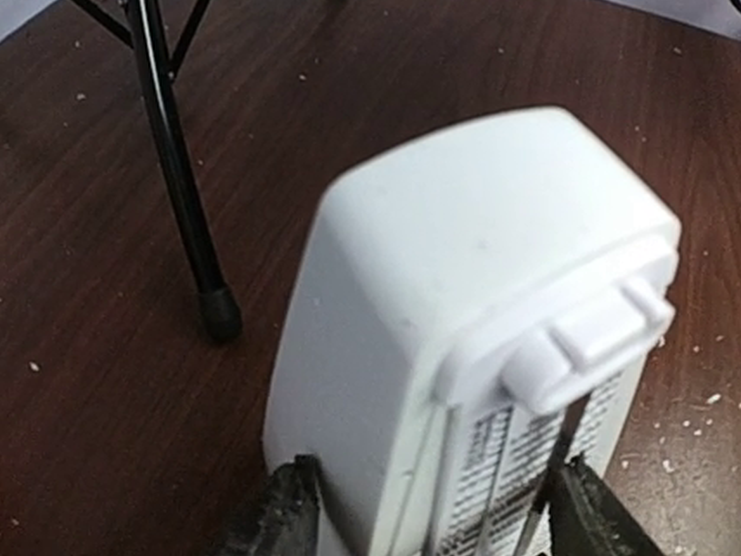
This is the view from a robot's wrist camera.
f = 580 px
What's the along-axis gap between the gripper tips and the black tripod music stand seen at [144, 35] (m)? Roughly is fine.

0.17 m.

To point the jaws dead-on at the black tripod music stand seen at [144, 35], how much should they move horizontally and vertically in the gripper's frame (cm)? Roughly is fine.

It's 13 cm left and 5 cm up in the gripper's frame.

